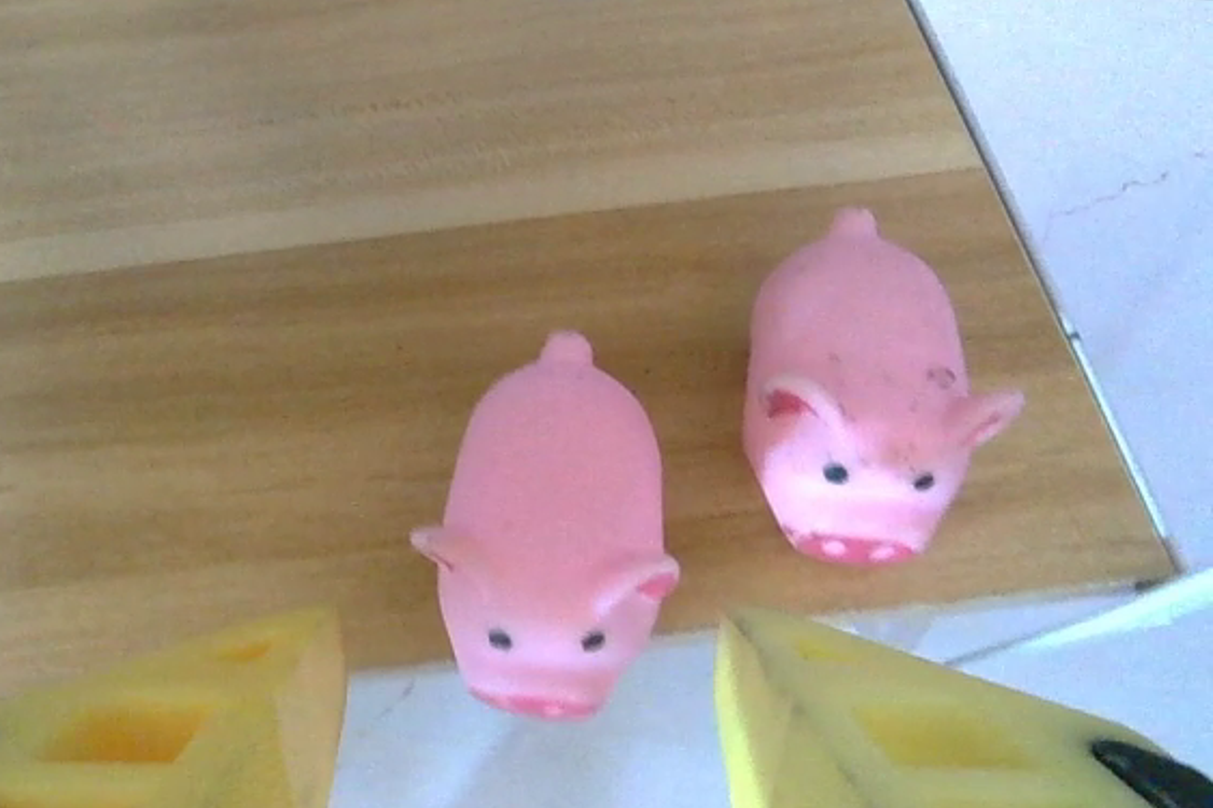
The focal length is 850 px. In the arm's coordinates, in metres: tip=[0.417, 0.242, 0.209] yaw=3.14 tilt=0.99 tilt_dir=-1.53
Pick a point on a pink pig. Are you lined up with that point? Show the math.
Pink pig: at (556, 520)
Going straight down, the gripper lands at: (537, 671)
Gap right in the image ≈ 0.003 m
Gap up in the image ≈ 0.017 m
Image right, in the arm's axes = (cos(yaw), sin(yaw)) = (cos(3.14), sin(3.14)) = (-1.000, 0.002)
Image up, in the arm's axes = (-sin(yaw), cos(yaw)) = (-0.002, -1.000)
Move = gap right × image right + gap up × image up = 0.003 × (-1.000, 0.002) + 0.017 × (-0.002, -1.000) = (-0.003, -0.017) m
New position = tip + move = (0.417, 0.242) + (-0.003, -0.017) = (0.414, 0.225) m
Length of the move = √((-0.003)² + (-0.017)²) = 0.017 m
Lined up (within 0.02 m)? 0.017 < 0.02, so yes
